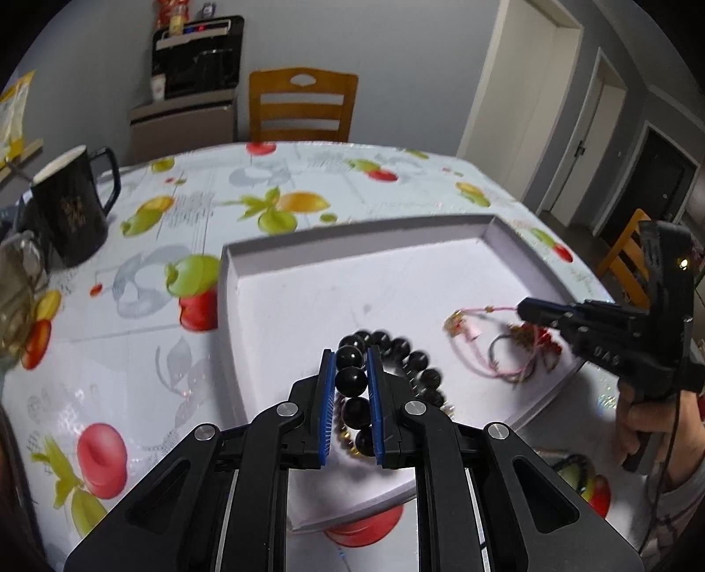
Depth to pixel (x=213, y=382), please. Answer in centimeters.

roughly 15.2 cm

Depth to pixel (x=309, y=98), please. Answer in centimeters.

roughly 87.0 cm

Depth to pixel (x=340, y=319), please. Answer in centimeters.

roughly 19.9 cm

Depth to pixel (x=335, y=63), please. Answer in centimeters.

roughly 91.4 cm

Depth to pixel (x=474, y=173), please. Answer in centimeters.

roughly 51.4 cm

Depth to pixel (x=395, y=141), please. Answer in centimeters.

roughly 131.5 cm

